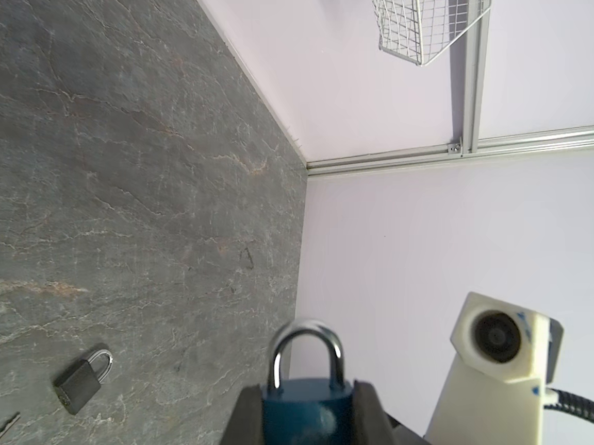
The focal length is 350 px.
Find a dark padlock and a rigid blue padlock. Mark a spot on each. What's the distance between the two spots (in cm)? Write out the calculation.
Dark padlock: at (78, 384), depth ≈ 30.5 cm
Rigid blue padlock: at (304, 406), depth ≈ 8.2 cm
Offset across the image ≈ 22.0 cm
Depth offset = 30.5 - 8.2 = 22.3 cm
Total distance = √(offset across the image² + depth offset²) = √(22.0² + 22.3²) = 31.3 cm
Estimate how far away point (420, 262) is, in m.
0.770
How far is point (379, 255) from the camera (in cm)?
80.1
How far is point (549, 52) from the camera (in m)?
0.571
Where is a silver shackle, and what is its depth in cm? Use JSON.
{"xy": [308, 326], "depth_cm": 9.1}
